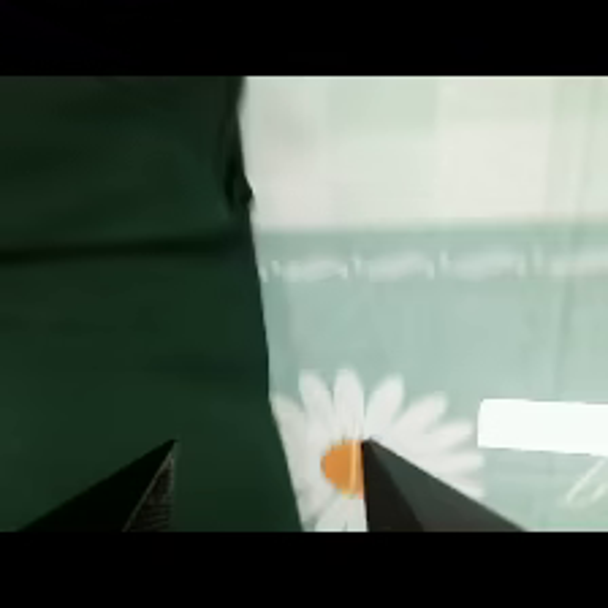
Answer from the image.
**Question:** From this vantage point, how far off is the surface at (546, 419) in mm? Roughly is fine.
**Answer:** 287

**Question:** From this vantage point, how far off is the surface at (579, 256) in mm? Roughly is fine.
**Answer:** 248

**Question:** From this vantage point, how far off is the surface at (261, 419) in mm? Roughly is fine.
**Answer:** 321

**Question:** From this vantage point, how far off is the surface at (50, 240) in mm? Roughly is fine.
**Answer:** 298

